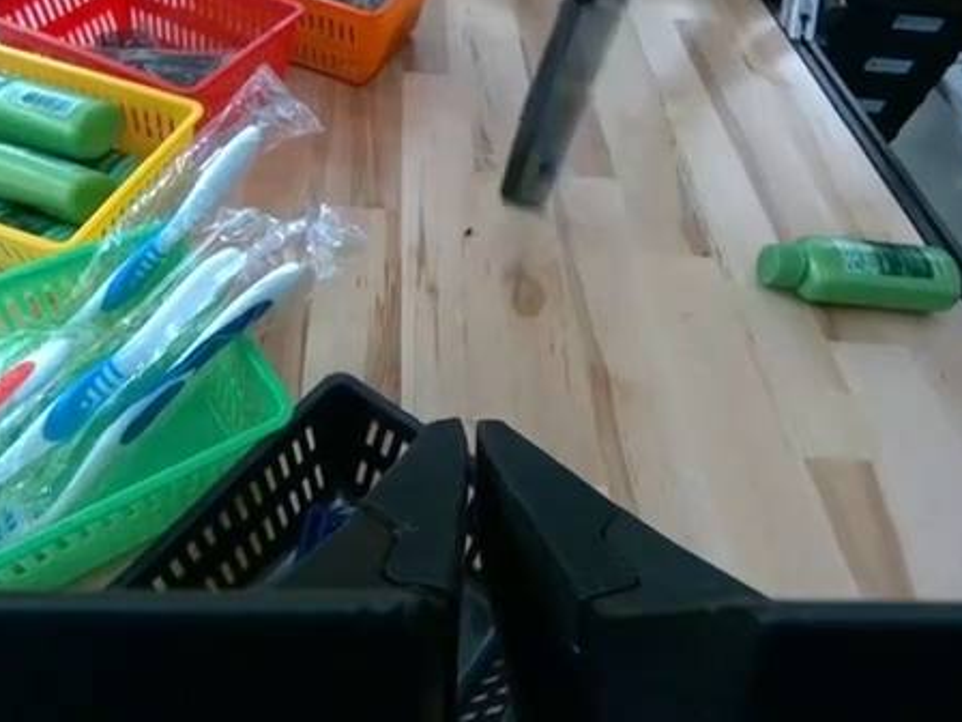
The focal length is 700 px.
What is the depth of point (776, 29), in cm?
58.9
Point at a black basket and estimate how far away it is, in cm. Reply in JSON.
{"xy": [327, 456], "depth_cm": 26.0}
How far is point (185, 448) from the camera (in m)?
0.284
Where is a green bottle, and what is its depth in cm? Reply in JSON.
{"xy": [842, 271], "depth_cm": 36.5}
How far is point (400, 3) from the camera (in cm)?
46.4
